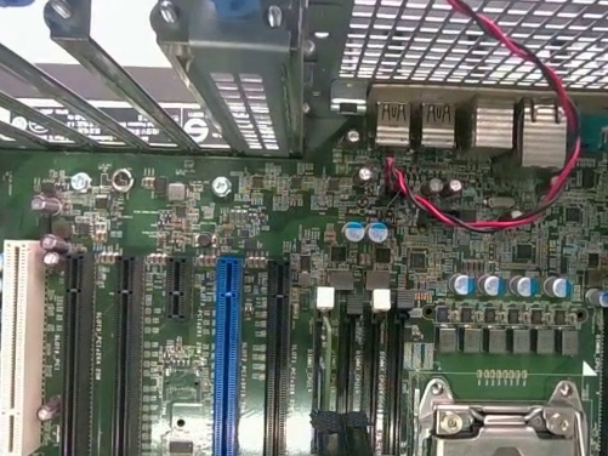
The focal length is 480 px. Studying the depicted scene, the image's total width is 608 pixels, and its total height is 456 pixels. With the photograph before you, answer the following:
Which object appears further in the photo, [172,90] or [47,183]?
[47,183]

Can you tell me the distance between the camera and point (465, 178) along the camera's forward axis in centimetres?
20.2

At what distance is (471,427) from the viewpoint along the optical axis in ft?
0.635

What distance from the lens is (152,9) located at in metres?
0.094

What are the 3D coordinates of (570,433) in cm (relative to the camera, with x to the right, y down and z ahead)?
(11.2, 8.7, 19.3)

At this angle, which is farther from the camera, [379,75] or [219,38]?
[379,75]

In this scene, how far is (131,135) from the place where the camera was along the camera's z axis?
177 millimetres

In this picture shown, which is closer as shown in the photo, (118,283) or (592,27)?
(592,27)

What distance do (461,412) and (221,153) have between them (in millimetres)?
148

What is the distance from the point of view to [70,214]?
0.201 meters

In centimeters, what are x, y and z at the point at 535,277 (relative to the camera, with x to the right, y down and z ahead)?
(9.9, 2.1, 20.0)

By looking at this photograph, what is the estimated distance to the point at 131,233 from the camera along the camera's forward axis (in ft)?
0.659

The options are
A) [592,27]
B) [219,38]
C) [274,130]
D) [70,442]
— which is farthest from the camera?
[70,442]

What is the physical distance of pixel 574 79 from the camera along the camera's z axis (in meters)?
0.158

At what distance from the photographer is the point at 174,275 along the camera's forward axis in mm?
190

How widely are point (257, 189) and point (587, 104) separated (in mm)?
132

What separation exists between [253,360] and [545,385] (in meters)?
0.125

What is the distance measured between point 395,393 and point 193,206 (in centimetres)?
11.5

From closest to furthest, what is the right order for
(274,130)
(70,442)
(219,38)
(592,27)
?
(219,38), (592,27), (274,130), (70,442)

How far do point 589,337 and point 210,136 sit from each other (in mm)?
178

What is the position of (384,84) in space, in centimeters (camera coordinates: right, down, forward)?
(2.8, -5.0, 16.8)

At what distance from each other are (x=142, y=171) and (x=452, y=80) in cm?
12.7

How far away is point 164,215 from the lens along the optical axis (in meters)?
0.201
